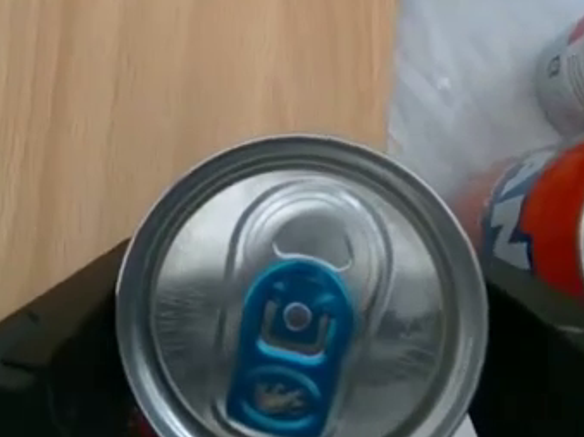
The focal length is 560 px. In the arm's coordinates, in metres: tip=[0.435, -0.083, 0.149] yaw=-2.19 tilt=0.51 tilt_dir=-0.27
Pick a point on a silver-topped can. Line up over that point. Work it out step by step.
Silver-topped can: pixel (300, 312)
Where the gripper would land: (298, 274)
Error right in the picture: about 0.004 m
Error up in the picture: about -0.003 m
Picture right, in the arm's axes = (cos(yaw), sin(yaw)) = (cos(-2.19), sin(-2.19)) = (-0.580, -0.814)
Picture up, in the arm's axes = (-sin(yaw), cos(yaw)) = (0.814, -0.580)
Move = error right * picture right + error up * picture up = 0.004 * (-0.580, -0.814) + (-0.003) * (0.814, -0.580) = (-0.005, -0.002) m
Target = tip + move = (0.435, -0.083) + (-0.005, -0.002) = (0.430, -0.085) m
Length of the move = sqrt((-0.005)^2 + (-0.002)^2) = 0.005 m
Lined up to begin with (within 0.02 m)? 0.005 < 0.02, so yes
